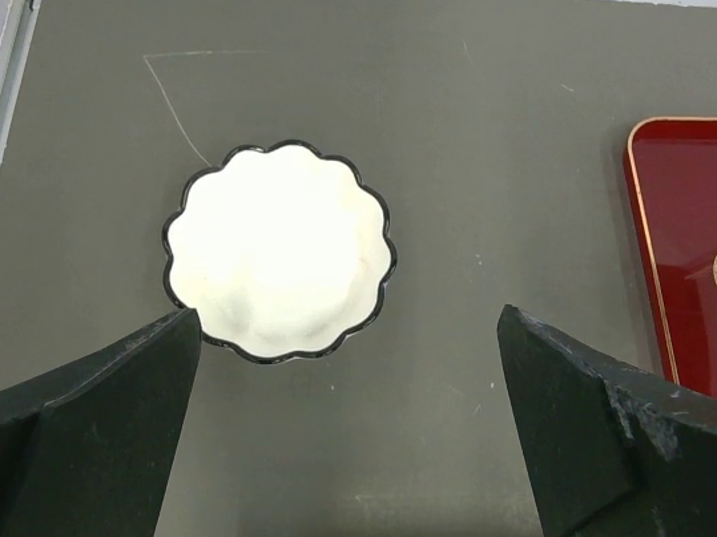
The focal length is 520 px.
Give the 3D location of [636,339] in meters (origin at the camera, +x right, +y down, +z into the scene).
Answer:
(0.191, 0.049, 0.363)

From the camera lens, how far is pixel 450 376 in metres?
0.345

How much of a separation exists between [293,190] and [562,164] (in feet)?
0.675

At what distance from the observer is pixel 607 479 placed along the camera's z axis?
88 millimetres

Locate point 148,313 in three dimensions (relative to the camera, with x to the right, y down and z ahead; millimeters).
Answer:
(-139, 29, 339)

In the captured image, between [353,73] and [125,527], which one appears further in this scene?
[353,73]

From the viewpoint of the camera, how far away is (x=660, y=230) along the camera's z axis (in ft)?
1.257

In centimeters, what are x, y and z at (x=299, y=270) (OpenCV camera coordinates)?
(-3.9, 0.1, 34.1)

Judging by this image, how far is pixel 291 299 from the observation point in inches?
13.23

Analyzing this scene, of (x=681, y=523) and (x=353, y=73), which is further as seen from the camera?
(x=353, y=73)

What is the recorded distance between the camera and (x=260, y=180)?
335 millimetres

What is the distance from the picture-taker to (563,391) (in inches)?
4.14

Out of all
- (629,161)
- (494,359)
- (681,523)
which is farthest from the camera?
(629,161)

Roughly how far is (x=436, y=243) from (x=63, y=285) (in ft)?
0.840

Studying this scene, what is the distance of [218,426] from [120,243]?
0.461 ft

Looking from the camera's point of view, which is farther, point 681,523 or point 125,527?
point 125,527

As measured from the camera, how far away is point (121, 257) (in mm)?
348

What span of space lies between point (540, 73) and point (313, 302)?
0.262 meters

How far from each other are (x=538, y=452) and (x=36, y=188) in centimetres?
37.1

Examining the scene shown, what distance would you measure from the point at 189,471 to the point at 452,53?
0.360 metres

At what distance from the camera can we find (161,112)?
0.379m

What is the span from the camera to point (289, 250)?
0.342 meters

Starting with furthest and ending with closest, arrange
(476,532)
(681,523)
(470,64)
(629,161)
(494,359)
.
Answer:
1. (470,64)
2. (629,161)
3. (494,359)
4. (476,532)
5. (681,523)
